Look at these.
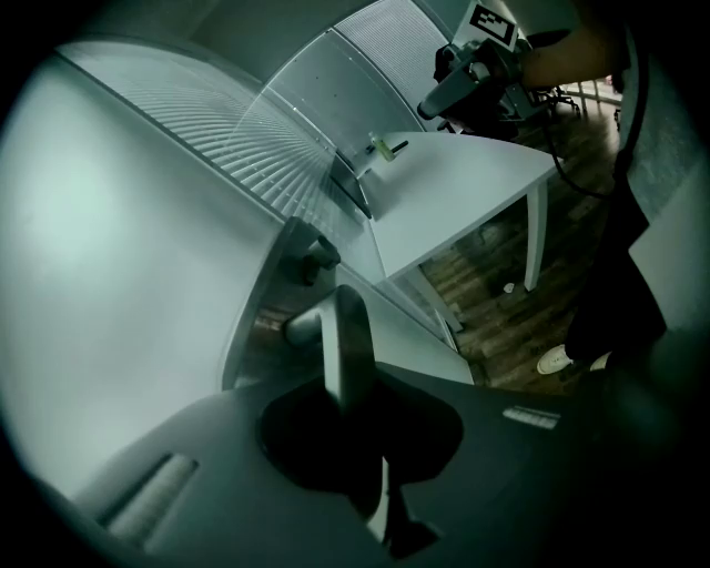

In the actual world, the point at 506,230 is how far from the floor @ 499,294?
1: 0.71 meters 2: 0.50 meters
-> 2
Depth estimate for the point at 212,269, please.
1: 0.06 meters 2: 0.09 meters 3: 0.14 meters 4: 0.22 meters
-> 3
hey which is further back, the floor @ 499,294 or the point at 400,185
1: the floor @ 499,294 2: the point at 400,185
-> 1
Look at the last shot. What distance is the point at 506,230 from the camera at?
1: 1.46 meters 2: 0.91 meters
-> 2
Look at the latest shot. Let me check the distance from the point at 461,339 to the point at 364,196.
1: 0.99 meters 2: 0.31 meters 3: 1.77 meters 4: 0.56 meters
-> 1
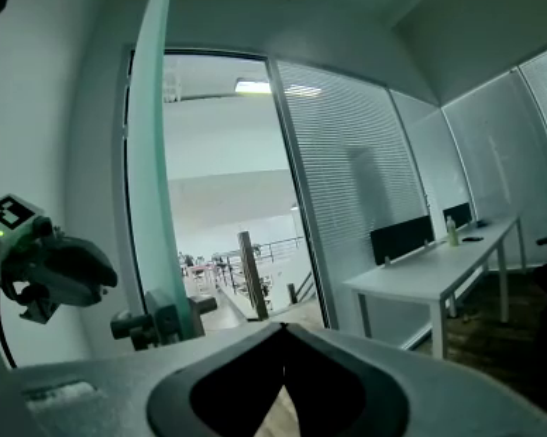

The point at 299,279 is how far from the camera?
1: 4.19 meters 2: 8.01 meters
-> 1
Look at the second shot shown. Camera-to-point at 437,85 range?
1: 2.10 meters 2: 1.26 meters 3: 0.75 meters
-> 1
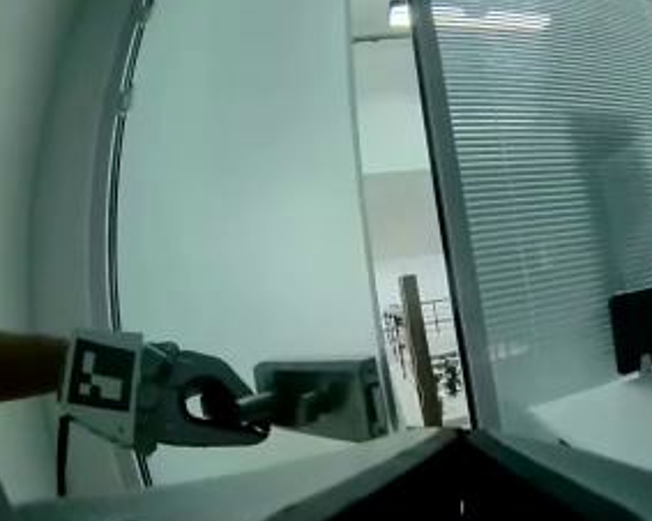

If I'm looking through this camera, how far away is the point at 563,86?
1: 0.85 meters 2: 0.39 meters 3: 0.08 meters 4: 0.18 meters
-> 1
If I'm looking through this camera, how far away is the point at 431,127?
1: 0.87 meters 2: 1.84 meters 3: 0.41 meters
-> 1
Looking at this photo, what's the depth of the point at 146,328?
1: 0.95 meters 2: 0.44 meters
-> 1
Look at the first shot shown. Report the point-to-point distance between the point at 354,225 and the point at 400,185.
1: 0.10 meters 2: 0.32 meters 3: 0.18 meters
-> 2
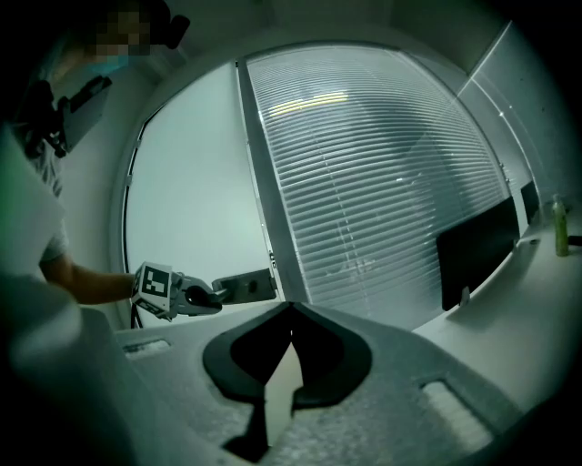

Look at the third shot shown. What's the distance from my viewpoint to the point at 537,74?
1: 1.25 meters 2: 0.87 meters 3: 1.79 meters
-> 2
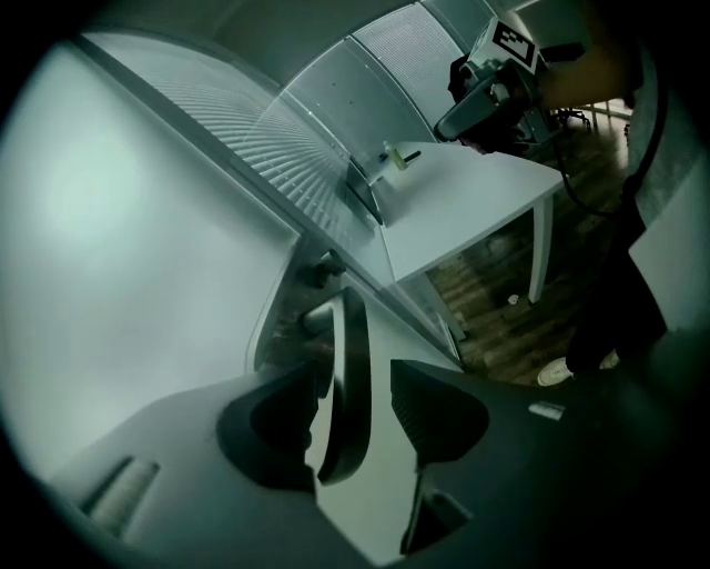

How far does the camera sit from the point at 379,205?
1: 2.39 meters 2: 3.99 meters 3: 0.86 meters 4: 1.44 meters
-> 3
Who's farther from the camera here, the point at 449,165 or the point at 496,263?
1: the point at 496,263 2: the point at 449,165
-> 1
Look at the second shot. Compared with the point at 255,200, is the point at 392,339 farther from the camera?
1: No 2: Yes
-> 1
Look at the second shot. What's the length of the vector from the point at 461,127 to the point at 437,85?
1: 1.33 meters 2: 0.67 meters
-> 2
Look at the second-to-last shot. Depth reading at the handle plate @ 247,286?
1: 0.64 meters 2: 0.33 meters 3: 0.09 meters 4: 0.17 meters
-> 2
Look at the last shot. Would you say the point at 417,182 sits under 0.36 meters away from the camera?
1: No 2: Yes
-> 1
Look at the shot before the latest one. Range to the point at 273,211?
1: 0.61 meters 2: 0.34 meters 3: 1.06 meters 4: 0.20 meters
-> 2
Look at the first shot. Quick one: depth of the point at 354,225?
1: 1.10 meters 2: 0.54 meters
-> 2
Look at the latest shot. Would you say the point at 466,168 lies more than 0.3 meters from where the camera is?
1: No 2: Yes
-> 2
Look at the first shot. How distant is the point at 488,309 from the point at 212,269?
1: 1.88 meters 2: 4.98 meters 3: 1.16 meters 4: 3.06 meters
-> 3
